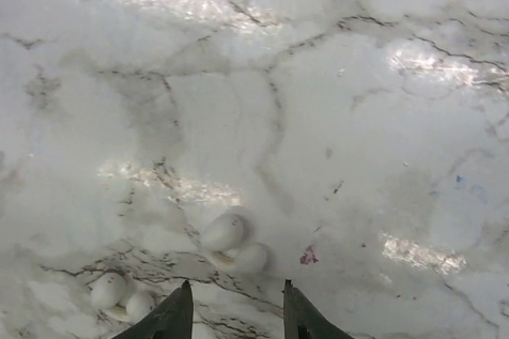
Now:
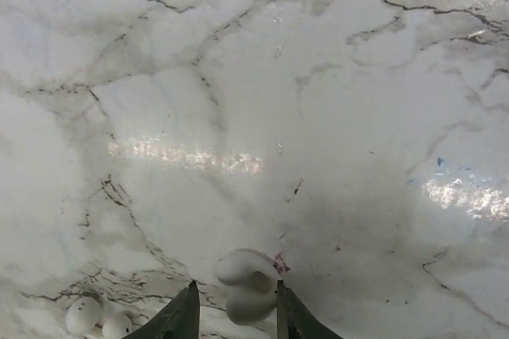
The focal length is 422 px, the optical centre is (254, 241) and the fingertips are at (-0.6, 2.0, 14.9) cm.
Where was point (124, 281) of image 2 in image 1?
[154, 261]
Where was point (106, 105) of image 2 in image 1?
[176, 94]
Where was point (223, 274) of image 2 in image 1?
[253, 261]
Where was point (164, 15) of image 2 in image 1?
[248, 26]
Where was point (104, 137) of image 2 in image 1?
[167, 123]
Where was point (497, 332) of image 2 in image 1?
[486, 329]
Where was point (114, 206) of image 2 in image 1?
[162, 188]
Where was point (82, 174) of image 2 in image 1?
[136, 155]
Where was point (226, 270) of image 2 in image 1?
[257, 257]
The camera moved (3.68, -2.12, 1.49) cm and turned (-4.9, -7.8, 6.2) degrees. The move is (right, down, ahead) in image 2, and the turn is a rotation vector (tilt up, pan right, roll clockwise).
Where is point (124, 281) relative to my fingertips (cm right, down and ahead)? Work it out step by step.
Match in image 1: (154, 261)
Lens distortion: small
Without the rotation = (154, 261) rotated by (4.9, 7.8, -6.2) degrees = (214, 232)
Disparity in x = 214 - 124 = 90 px
Pixels from centre = 214 - 254 = -40 px
Depth = (focal length · move right - pixels from centre · move ahead) / disparity = (422 · 3.68 - (-40) · 1.49) / 90 = (1552.96 - (-59.6)) / 90 = 1612.56 / 90 = 17.9 cm
Right of the camera = (x - centre x) · depth / focal length = (124 - 254) · 17.9 / 422 = -5.5 cm
Down from the camera = (y - centre y) · depth / focal length = (281 - 241) · 17.9 / 422 = 1.7 cm
From the fingertips = (right, down, depth) - fingertips = (-5.5, 1.7, 17.9) - (-0.6, 2.0, 14.9) = (-4.9, -0.3, 3.0) cm
Between the fingers? no
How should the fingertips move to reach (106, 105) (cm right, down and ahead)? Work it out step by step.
Match in image 1: (176, 94)
Lens distortion: small
Without the rotation = (176, 94) rotated by (4.9, 7.8, -6.2) degrees = (215, 62)
Disparity in x = 215 - 106 = 109 px
Pixels from centre = 215 - 254 = -39 px
Depth = (focal length · move right - pixels from centre · move ahead) / disparity = (422 · 3.68 - (-39) · 1.49) / 109 = (1552.96 - (-58.11)) / 109 = 1611.07 / 109 = 14.8 cm
Right of the camera = (x - centre x) · depth / focal length = (106 - 254) · 14.8 / 422 = -5.2 cm
Down from the camera = (y - centre y) · depth / focal length = (105 - 241) · 14.8 / 422 = -4.8 cm
From the fingertips = (right, down, depth) - fingertips = (-5.2, -4.8, 14.8) - (-0.6, 2.0, 14.9) = (-4.6, -6.8, -0.1) cm
Between the fingers? no
